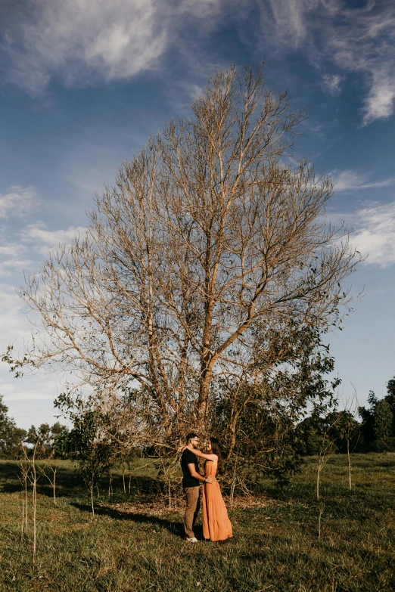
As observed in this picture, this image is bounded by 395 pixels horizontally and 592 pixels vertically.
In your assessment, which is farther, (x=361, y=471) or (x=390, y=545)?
(x=361, y=471)

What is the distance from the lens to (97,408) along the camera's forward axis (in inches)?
454

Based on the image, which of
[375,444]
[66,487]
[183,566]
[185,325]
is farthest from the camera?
[375,444]

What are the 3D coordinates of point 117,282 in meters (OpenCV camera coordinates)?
(-2.19, -0.37, 12.32)

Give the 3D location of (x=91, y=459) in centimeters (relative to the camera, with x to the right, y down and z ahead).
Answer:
(-289, 448, 1232)

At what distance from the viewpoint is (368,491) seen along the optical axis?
12461 mm

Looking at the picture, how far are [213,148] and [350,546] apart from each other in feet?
34.6

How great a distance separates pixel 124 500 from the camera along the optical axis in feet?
42.8

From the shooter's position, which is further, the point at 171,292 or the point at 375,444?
the point at 375,444

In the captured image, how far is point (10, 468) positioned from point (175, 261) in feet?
52.0

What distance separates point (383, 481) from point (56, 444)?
10810 mm

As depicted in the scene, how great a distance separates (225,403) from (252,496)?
2.79 metres

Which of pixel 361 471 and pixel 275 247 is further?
pixel 361 471

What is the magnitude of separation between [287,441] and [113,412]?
4.53 m

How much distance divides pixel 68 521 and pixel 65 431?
6.24 meters

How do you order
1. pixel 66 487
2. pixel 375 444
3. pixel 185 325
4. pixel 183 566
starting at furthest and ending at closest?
pixel 375 444
pixel 66 487
pixel 185 325
pixel 183 566

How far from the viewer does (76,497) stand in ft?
44.8

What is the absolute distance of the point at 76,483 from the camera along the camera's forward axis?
17.4 meters

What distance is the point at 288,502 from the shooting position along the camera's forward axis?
11328 millimetres

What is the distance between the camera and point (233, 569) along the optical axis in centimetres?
514

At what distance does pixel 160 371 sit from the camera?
1177cm

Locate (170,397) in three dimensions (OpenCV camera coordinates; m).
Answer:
(-0.67, 2.54, 11.26)

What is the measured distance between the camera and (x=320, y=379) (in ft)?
38.2
